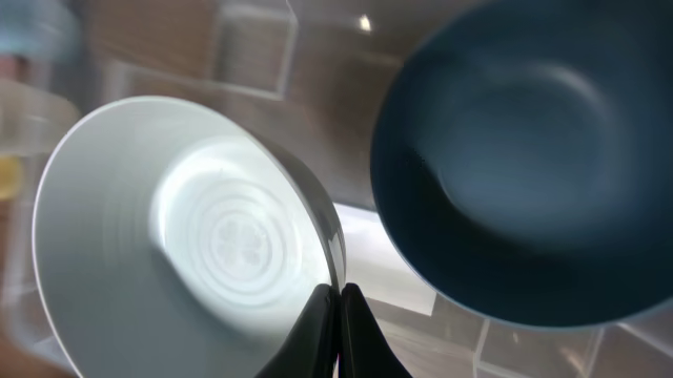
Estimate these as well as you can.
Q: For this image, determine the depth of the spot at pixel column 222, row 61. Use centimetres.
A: about 31 centimetres
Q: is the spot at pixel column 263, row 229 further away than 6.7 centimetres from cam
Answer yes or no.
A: yes
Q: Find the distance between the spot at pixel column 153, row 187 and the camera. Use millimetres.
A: about 139 millimetres
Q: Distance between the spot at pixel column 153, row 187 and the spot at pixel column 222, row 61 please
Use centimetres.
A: about 21 centimetres
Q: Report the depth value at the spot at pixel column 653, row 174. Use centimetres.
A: about 19 centimetres
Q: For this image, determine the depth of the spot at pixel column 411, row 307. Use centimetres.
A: about 28 centimetres
